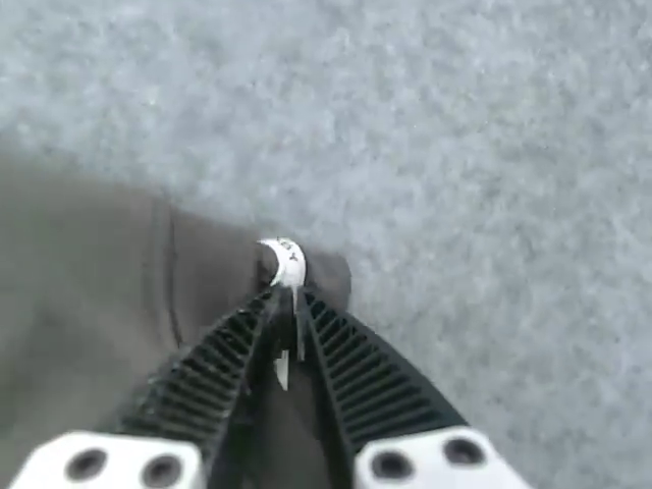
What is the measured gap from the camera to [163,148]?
12.2 centimetres

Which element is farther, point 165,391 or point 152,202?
point 152,202

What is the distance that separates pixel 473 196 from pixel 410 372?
0.064 meters

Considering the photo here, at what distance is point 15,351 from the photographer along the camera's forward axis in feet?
0.377

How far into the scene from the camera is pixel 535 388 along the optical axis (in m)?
0.144

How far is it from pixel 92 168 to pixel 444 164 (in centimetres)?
9.7

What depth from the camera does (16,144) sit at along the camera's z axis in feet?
0.381

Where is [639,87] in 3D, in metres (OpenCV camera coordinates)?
(0.101, -0.048, 0.147)

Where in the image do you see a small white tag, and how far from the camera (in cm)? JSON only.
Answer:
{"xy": [287, 264], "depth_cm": 12.5}

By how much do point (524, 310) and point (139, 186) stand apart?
4.63 inches

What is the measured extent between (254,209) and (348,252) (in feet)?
0.097

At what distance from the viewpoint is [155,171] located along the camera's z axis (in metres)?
0.122

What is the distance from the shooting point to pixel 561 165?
0.143 meters

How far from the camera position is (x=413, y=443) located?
0.249 ft

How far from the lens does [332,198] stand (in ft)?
0.430

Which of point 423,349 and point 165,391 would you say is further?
point 423,349

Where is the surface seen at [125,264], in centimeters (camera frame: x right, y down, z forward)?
(-4.9, 0.6, 11.8)
